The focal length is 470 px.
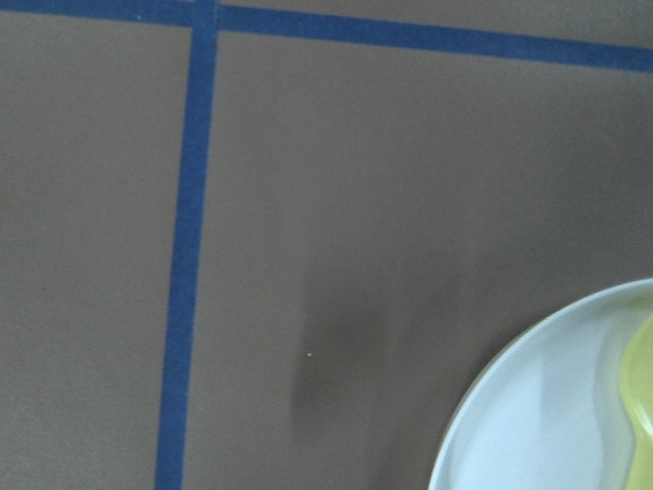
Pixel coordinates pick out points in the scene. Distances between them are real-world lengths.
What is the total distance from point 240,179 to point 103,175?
5.2 centimetres

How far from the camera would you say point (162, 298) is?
7.20 inches

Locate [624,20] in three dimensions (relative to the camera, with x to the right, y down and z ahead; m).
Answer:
(0.122, -0.092, 0.192)

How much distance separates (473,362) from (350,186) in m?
0.087

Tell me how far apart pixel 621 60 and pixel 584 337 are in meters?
0.113

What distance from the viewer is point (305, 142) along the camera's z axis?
18.5 cm

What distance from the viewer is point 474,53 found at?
0.618ft

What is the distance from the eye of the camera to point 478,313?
0.625ft

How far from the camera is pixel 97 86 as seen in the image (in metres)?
0.180

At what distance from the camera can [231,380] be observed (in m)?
0.185

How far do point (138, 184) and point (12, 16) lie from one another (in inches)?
3.10

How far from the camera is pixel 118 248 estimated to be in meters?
0.182

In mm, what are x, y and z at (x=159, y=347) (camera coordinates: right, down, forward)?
(-64, 39, 183)

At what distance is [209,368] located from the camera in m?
0.184

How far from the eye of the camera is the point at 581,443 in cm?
18.6

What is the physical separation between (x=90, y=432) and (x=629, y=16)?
0.271 meters

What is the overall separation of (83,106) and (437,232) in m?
0.145

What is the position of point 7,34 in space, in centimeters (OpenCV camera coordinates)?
(-12.1, -8.1, 17.8)
